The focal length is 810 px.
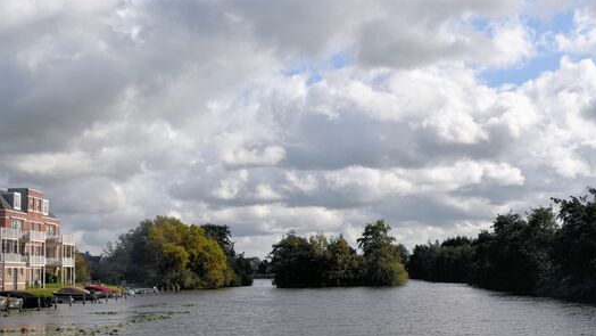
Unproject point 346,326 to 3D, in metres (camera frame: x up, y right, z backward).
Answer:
(-12.27, 3.75, -62.64)

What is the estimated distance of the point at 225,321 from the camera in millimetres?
68577

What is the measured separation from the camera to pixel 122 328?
59539mm

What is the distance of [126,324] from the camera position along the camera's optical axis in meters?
64.4

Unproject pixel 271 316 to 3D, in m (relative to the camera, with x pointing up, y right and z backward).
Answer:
(-13.93, -2.52, -75.99)

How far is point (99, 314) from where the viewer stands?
76.7 m

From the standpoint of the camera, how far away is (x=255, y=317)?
74.3m

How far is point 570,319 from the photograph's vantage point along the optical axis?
66.5 m

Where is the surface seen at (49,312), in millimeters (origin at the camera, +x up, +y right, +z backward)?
(-14316, -24638, -79708)

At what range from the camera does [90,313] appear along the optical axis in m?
78.4

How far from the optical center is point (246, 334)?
5644 cm

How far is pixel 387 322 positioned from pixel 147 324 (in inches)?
767

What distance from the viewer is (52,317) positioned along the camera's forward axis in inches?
2836

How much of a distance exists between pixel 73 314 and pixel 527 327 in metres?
41.6
